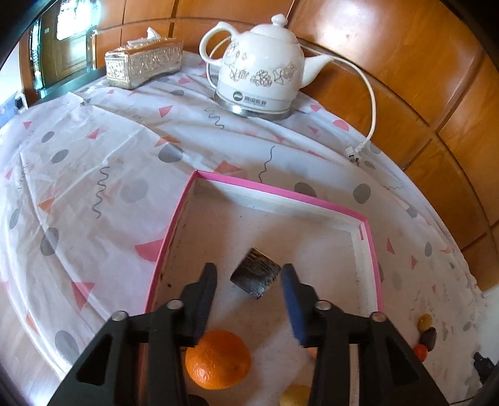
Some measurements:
**Question:** What distance separates the pink-rimmed tray from the camera?
[a] 0.17 metres
[b] 0.25 metres
**Answer:** a

**Question:** Next: the dark striped fruit chunk or the white electric kettle, which is closer to the camera?
[a] the dark striped fruit chunk
[b] the white electric kettle
**Answer:** a

